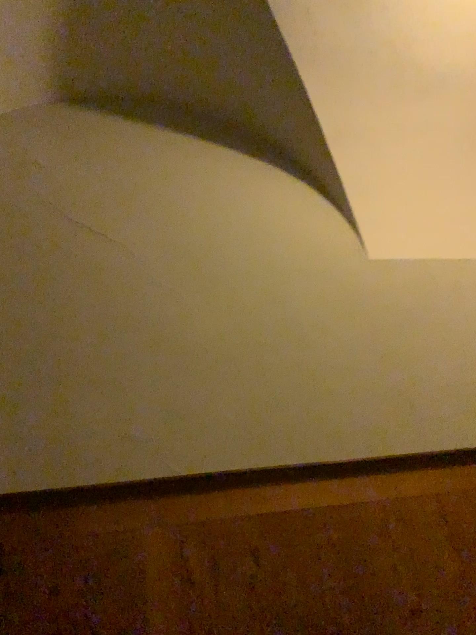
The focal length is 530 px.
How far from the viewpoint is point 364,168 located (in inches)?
123

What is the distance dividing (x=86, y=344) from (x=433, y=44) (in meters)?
2.57

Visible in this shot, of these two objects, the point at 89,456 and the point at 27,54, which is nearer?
the point at 89,456

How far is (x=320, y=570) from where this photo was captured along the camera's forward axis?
2.04 m

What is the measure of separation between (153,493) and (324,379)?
95 cm

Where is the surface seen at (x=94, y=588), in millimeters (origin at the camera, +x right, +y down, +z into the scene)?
(-502, 975, 1870)

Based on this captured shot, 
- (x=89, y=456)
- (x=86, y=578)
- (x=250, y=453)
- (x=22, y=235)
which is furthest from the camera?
(x=22, y=235)

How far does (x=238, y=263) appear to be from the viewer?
2.79 m

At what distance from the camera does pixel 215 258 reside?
2777 mm

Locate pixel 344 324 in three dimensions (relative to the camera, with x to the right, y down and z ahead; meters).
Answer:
(0.55, 0.07, 2.70)

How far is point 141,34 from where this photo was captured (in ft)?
9.87

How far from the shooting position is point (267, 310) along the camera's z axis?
266 centimetres

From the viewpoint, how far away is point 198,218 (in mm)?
2896

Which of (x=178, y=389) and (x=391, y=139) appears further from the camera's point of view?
(x=391, y=139)

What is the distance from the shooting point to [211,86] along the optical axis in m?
3.19

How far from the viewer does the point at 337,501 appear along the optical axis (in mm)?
2189

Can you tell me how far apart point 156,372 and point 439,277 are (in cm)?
168

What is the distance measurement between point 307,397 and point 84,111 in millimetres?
2148

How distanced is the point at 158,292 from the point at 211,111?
1358 mm

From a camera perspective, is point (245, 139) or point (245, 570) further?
point (245, 139)

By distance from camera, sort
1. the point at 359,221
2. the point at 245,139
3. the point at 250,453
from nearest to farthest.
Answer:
the point at 250,453
the point at 359,221
the point at 245,139

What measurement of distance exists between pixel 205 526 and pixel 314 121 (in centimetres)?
224

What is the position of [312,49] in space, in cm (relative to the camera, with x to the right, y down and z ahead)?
(42, -144, 292)
